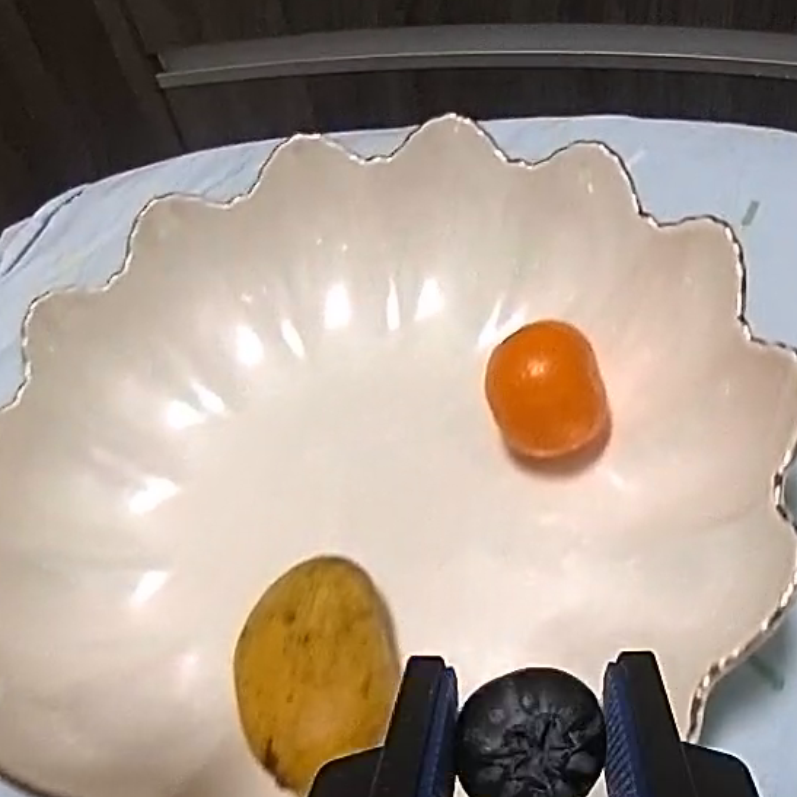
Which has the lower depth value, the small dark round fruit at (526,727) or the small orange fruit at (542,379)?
the small dark round fruit
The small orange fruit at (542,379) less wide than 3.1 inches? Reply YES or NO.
YES
